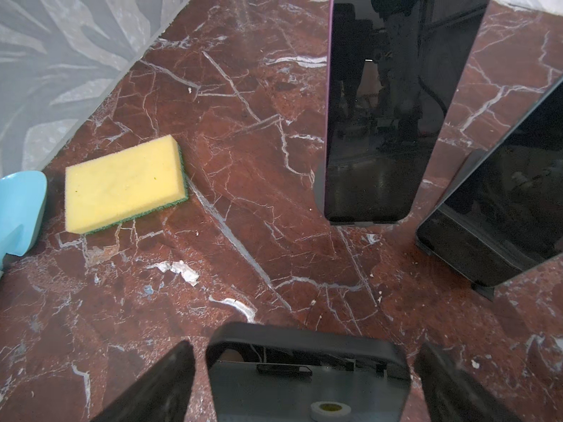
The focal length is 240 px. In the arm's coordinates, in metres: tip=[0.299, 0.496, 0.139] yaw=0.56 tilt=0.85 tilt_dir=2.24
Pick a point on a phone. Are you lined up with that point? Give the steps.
Phone: at (308, 381)
Going straight down, the gripper lands at: (299, 352)
Offset right in the image ≈ 0.004 m
Offset up in the image ≈ -0.006 m
Image right, in the arm's axes = (cos(yaw), sin(yaw)) = (cos(0.56), sin(0.56)) = (0.847, 0.531)
Image up, in the arm's axes = (-sin(yaw), cos(yaw)) = (-0.531, 0.847)
Move = offset right × image right + offset up × image up = 0.004 × (0.847, 0.531) + (-0.006) × (-0.531, 0.847) = (0.007, -0.003) m
New position = tip + move = (0.299, 0.496) + (0.007, -0.003) = (0.306, 0.493) m
Length of the move = √(0.007² + (-0.003)²) = 0.008 m
Lined up (within 0.02 m)? 0.008 < 0.02, so yes
